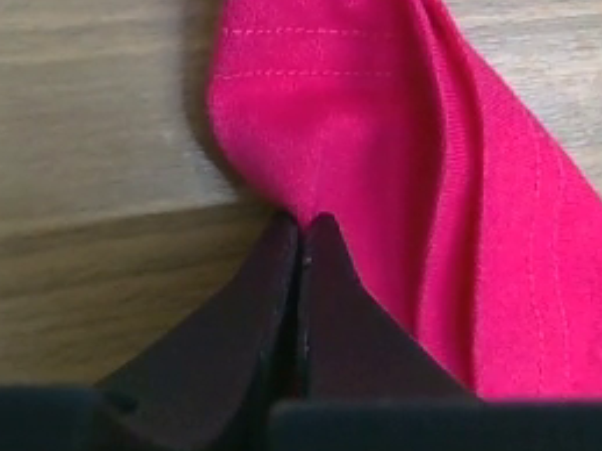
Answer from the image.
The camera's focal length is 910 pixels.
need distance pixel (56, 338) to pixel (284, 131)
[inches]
1.9 inches.
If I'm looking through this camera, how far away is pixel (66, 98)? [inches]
5.5 inches.
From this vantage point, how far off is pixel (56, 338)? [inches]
5.7 inches.
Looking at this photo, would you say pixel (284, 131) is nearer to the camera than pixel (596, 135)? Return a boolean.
True
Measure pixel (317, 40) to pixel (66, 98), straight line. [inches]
1.6 inches.
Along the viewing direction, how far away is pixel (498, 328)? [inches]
6.2 inches.
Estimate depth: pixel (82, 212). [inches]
5.6 inches.
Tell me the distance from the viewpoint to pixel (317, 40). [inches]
5.8 inches.
